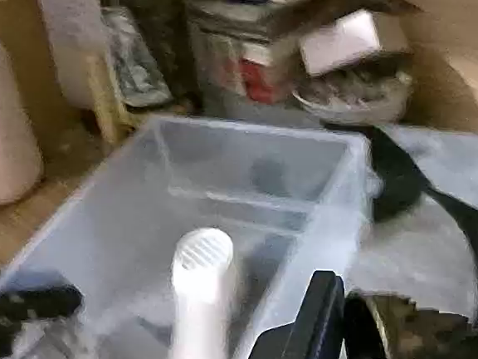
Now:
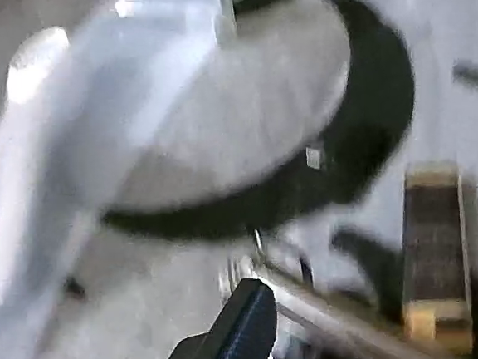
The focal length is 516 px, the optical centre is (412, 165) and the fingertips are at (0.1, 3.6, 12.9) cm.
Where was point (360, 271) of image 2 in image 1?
out of view
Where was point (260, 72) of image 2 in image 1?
[401, 283]
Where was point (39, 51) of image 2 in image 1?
[206, 253]
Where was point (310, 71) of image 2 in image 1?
[444, 283]
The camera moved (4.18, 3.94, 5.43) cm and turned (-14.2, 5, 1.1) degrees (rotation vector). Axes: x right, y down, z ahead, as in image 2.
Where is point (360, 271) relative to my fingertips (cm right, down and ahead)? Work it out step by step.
Same point in image 1: out of view, so can't triangulate
Estimated depth: about 17.1 cm
Right of the camera = (x - centre x) * depth / focal length = (360 - 412) * 17.1 / 516 = -1.7 cm
Down from the camera = (y - centre y) * depth / focal length = (271 - 165) * 17.1 / 516 = 3.5 cm
From the fingertips = (right, down, depth) - fingertips = (-1.7, 3.5, 17.1) - (0.1, 3.6, 12.9) = (-1.8, -0.1, 4.2) cm
Between the fingers? no
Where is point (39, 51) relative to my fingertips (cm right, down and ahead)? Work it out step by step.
Same point in image 1: (206, 253)
Lens distortion: too large to triangulate
Estimated depth: about 19.2 cm
Right of the camera: about -17.6 cm
Down from the camera: about -5.4 cm
From the fingertips = (right, down, depth) - fingertips = (-17.6, -5.4, 19.2) - (0.1, 3.6, 12.9) = (-17.7, -9.0, 6.3) cm
Between the fingers? no
